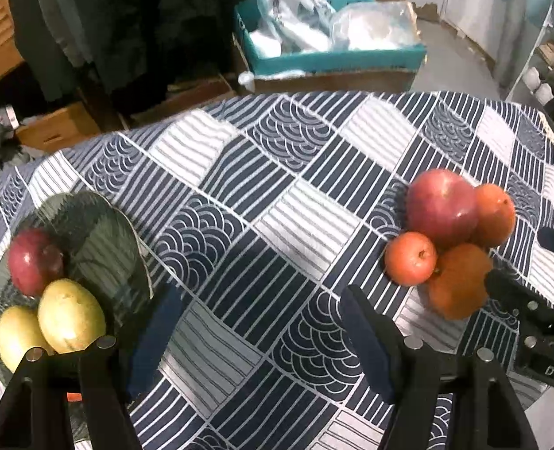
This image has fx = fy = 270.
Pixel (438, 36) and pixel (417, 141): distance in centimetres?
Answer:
The estimated distance from pixel (417, 141) to pixel (438, 36) is 154.3 centimeters.
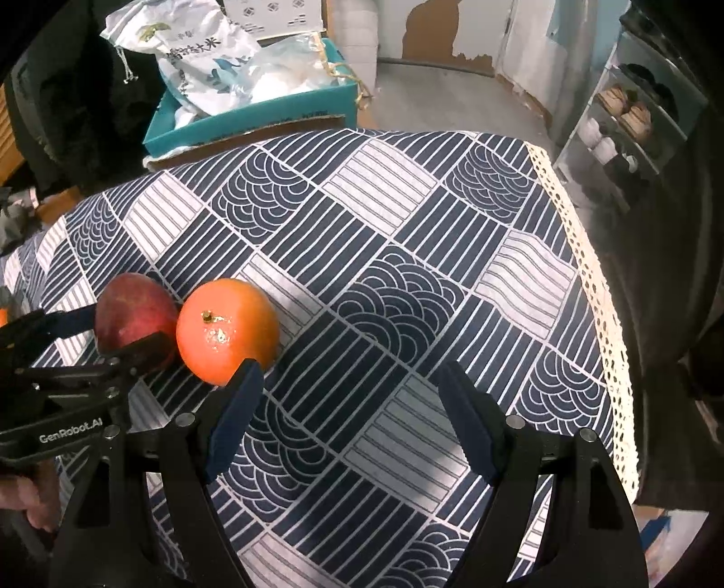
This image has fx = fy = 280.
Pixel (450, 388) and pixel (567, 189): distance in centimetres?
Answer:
The estimated distance from pixel (567, 189) to pixel (450, 388) is 103.1 centimeters.
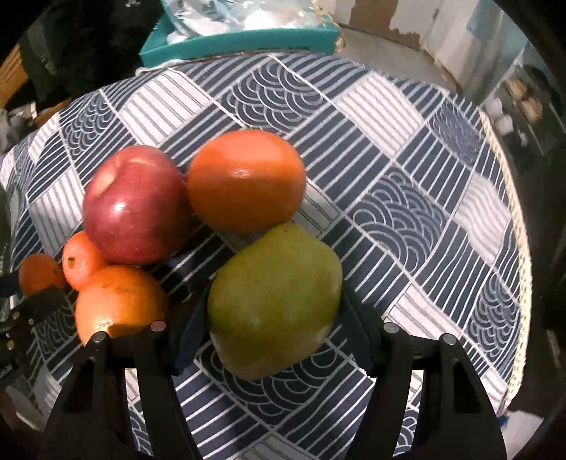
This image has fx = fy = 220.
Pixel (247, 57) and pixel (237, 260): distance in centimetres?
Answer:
The estimated distance from pixel (237, 260) to pixel (247, 57) is 19.4 centimeters.
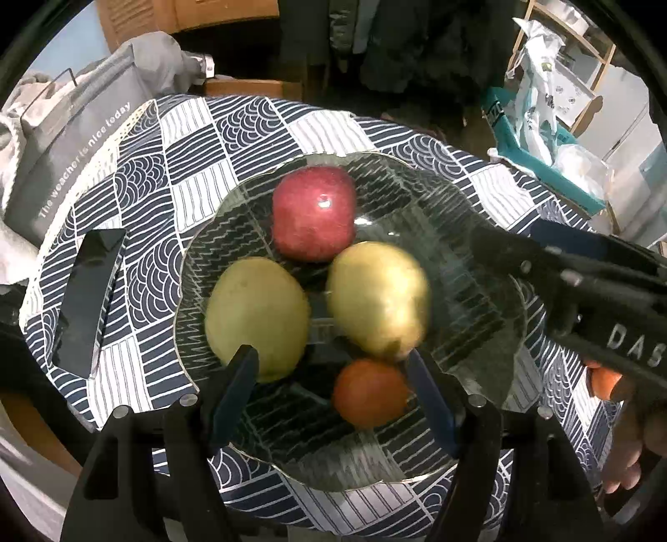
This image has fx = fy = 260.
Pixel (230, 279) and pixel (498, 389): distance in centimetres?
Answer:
The estimated distance from pixel (498, 389) to pixel (230, 279) is 19.1 centimeters.
